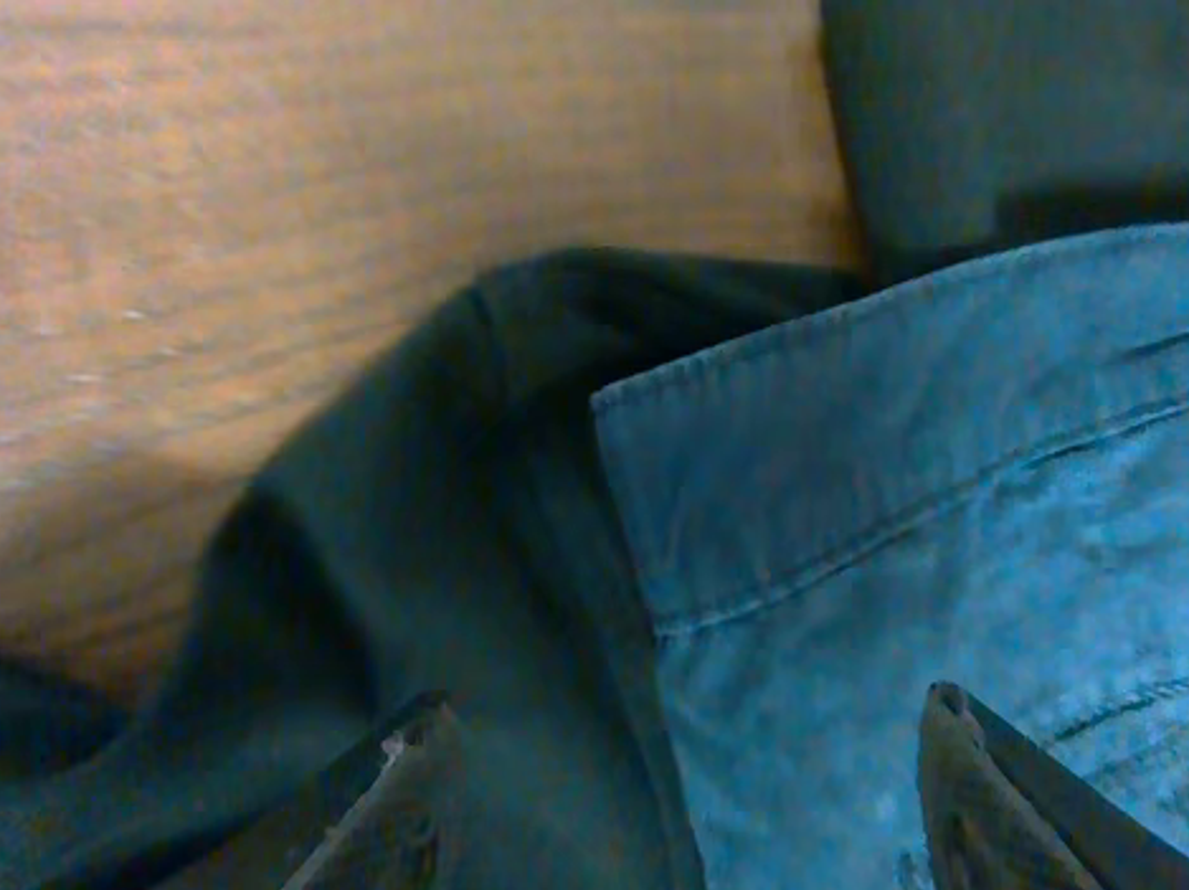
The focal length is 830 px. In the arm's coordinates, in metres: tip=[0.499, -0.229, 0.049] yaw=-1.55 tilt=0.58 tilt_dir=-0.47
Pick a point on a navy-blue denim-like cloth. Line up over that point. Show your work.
Navy-blue denim-like cloth: at (1091, 480)
Going straight down, the gripper lands at: (593, 670)
Offset right in the picture ~ 0.090 m
Offset up in the picture ~ 0.035 m
Picture right, in the arm's axes = (cos(yaw), sin(yaw)) = (cos(-1.55), sin(-1.55)) = (0.021, -1.000)
Picture up, in the arm's axes = (-sin(yaw), cos(yaw)) = (1.000, 0.021)
Move = offset right * picture right + offset up * picture up = 0.090 * (0.021, -1.000) + 0.035 * (1.000, 0.021) = (0.037, -0.089) m
Target = tip + move = (0.499, -0.229) + (0.037, -0.089) = (0.536, -0.318) m
Distance to move = sqrt(0.037**2 + (-0.089)**2) = 0.096 m
Already lined up (within 0.02 m)? 0.096 >= 0.02, so no
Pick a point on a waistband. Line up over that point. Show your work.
Waistband: at (809, 434)
Going straight down, the gripper lands at: (593, 670)
Offset right in the picture ~ 0.032 m
Offset up in the picture ~ 0.041 m
Picture right, in the arm's axes = (cos(yaw), sin(yaw)) = (cos(-1.55), sin(-1.55)) = (0.021, -1.000)
Picture up, in the arm's axes = (-sin(yaw), cos(yaw)) = (1.000, 0.021)
Move = offset right * picture right + offset up * picture up = 0.032 * (0.021, -1.000) + 0.041 * (1.000, 0.021) = (0.042, -0.031) m
Target = tip + move = (0.499, -0.229) + (0.042, -0.031) = (0.541, -0.260) m
Distance to move = sqrt(0.042**2 + (-0.031)**2) = 0.052 m
Already lined up (within 0.02 m)? 0.052 >= 0.02, so no
